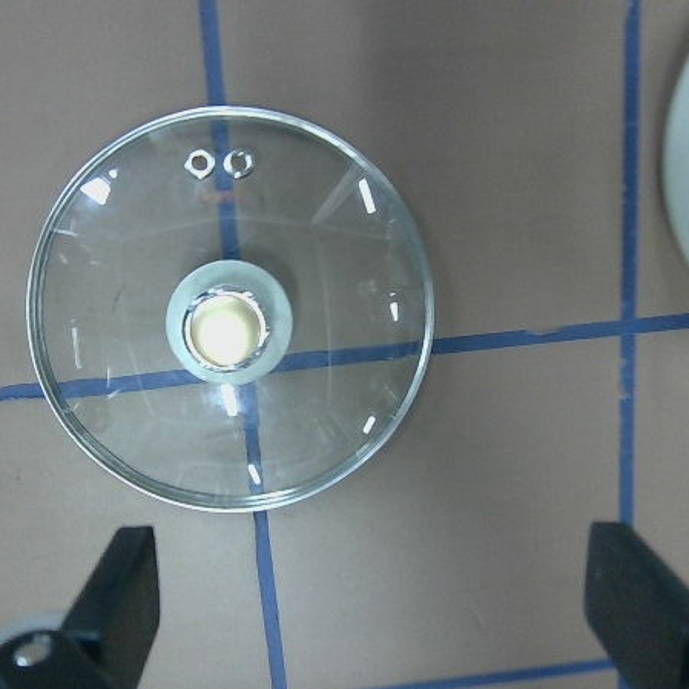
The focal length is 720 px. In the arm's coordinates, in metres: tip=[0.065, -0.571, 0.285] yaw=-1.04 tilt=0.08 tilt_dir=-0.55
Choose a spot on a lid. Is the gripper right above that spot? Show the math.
Lid: pixel (230, 290)
Where the gripper would land: (315, 353)
Error right in the image ≈ -0.045 m
Error up in the image ≈ 0.042 m
Image right, in the arm's axes = (cos(yaw), sin(yaw)) = (cos(-1.04), sin(-1.04)) = (0.506, -0.862)
Image up, in the arm's axes = (-sin(yaw), cos(yaw)) = (0.862, 0.506)
Move = error right × image right + error up × image up = -0.045 × (0.506, -0.862) + 0.042 × (0.862, 0.506) = (0.013, 0.060) m
New position = tip + move = (0.065, -0.571) + (0.013, 0.060) = (0.078, -0.511) m
Distance to move = √(0.013² + 0.060²) = 0.061 m
Lined up (within 0.02 m)? 0.061 ≥ 0.02, so no
